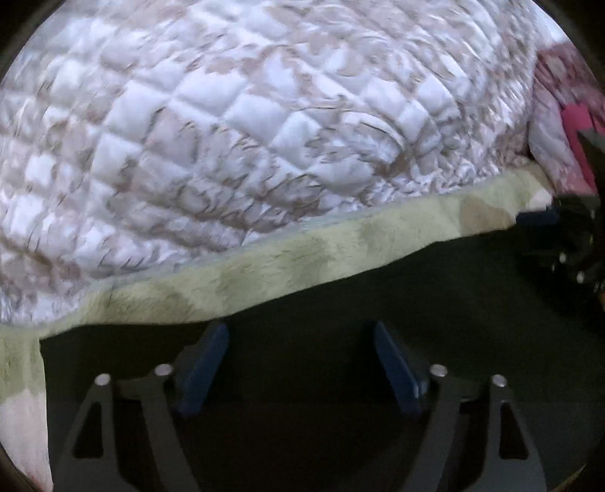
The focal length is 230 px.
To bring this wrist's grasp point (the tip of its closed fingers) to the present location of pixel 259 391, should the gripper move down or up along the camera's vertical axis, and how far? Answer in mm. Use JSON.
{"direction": "down", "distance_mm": 23}

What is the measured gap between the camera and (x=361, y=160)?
15.9cm

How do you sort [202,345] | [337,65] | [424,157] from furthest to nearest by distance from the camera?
[424,157]
[337,65]
[202,345]

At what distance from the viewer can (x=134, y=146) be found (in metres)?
0.100

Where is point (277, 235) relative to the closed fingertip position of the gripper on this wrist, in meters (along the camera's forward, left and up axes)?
(0.011, 0.013, 0.049)

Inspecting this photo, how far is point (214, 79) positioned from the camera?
0.098m

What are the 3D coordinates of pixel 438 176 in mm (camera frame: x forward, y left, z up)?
(216, -158, 93)

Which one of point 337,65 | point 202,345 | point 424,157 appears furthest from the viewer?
point 424,157

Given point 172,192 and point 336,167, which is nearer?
point 172,192

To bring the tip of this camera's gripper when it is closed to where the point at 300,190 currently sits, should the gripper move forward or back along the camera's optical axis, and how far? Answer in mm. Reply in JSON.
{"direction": "forward", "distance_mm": 29}

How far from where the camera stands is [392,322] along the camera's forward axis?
10.8cm

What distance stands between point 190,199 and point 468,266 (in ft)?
0.621

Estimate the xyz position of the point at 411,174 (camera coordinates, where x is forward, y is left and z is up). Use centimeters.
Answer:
(19.4, -10.9, 8.2)

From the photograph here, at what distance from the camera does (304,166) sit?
148 millimetres

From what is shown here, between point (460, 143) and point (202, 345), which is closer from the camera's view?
point (202, 345)

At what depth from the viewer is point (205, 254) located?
0.141 meters

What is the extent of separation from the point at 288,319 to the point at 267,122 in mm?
115

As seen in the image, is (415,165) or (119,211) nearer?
(119,211)

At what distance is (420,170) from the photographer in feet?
0.646

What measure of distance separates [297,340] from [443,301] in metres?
0.084

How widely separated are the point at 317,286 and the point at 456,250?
0.333ft

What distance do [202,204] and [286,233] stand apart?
5.9cm

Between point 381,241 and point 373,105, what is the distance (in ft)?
0.327

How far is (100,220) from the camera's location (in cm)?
11.4

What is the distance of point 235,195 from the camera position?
14.6cm

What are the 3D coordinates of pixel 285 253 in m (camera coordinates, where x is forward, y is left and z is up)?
(0.134, 0.008, 0.003)

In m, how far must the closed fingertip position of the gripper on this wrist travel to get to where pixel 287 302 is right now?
0.018
